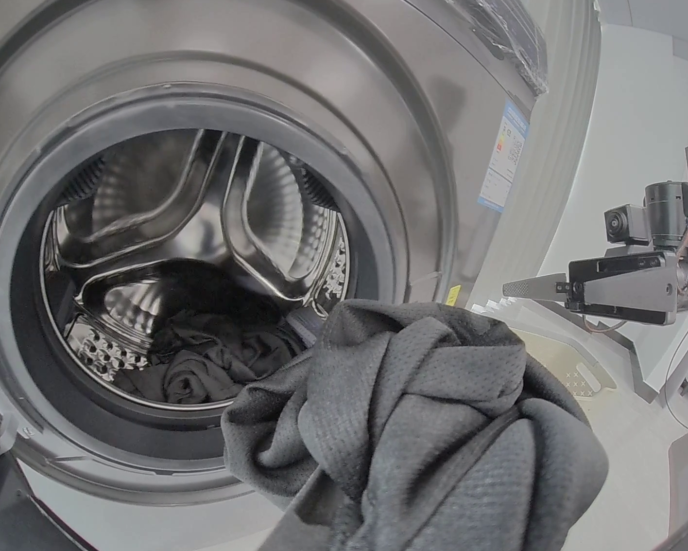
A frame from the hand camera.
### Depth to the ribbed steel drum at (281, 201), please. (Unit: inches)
Approximately 17.6in.

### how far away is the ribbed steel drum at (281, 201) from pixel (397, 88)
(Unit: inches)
Somewhere around 13.3in.

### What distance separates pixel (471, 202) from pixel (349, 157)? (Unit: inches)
Close to 5.4in.

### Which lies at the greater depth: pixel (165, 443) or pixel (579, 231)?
It's pixel (579, 231).

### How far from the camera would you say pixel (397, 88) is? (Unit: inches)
Its depth is about 5.6in.

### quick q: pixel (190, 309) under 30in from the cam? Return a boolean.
True

